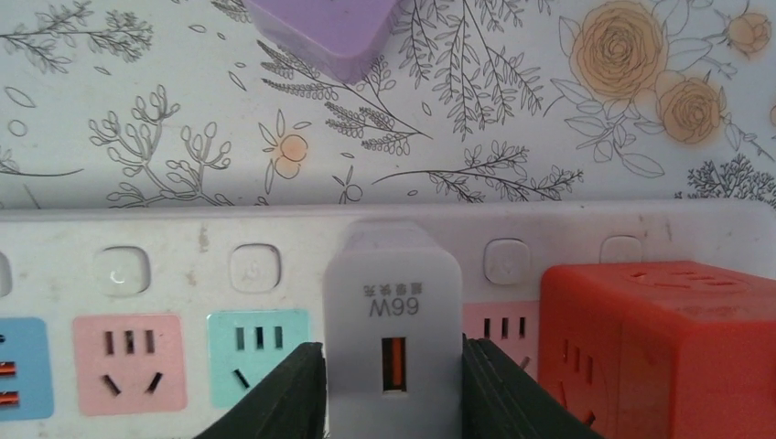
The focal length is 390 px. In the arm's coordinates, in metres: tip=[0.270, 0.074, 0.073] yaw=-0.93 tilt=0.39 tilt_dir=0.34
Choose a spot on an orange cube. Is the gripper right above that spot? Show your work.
Orange cube: at (658, 329)
Going straight down, the gripper lands at: (397, 362)
Offset right in the picture: about 0.054 m
Offset up in the picture: about 0.011 m
Picture right, in the arm's axes = (cos(yaw), sin(yaw)) = (cos(-0.93), sin(-0.93)) = (0.598, -0.802)
Picture up, in the arm's axes = (-sin(yaw), cos(yaw)) = (0.802, 0.598)
Move = offset right * picture right + offset up * picture up = 0.054 * (0.598, -0.802) + 0.011 * (0.802, 0.598) = (0.041, -0.037) m
Target = tip + move = (0.270, 0.074) + (0.041, -0.037) = (0.311, 0.037) m
Length of the move = sqrt(0.041^2 + (-0.037)^2) = 0.055 m
Lined up (within 0.02 m)? 0.055 >= 0.02, so no
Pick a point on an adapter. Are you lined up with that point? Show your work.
Adapter: at (392, 278)
Going straight down, the gripper lands at: (397, 362)
Offset right in the picture: about -0.002 m
Offset up in the picture: about 0.024 m
Picture right, in the arm's axes = (cos(yaw), sin(yaw)) = (cos(-0.93), sin(-0.93)) = (0.598, -0.802)
Picture up, in the arm's axes = (-sin(yaw), cos(yaw)) = (0.802, 0.598)
Move = offset right * picture right + offset up * picture up = -0.002 * (0.598, -0.802) + 0.024 * (0.802, 0.598) = (0.018, 0.016) m
Target = tip + move = (0.270, 0.074) + (0.018, 0.016) = (0.288, 0.090) m
Length of the move = sqrt(0.018^2 + 0.016^2) = 0.024 m
Lined up (within 0.02 m)? 0.024 >= 0.02, so no
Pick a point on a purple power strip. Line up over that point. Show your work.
Purple power strip: at (332, 32)
Going straight down, the gripper lands at: (397, 362)
Offset right in the picture: about -0.015 m
Offset up in the picture: about 0.091 m
Picture right, in the arm's axes = (cos(yaw), sin(yaw)) = (cos(-0.93), sin(-0.93)) = (0.598, -0.802)
Picture up, in the arm's axes = (-sin(yaw), cos(yaw)) = (0.802, 0.598)
Move = offset right * picture right + offset up * picture up = -0.015 * (0.598, -0.802) + 0.091 * (0.802, 0.598) = (0.064, 0.066) m
Target = tip + move = (0.270, 0.074) + (0.064, 0.066) = (0.334, 0.140) m
Length of the move = sqrt(0.064^2 + 0.066^2) = 0.092 m
Lined up already (within 0.02 m)? 0.092 >= 0.02, so no
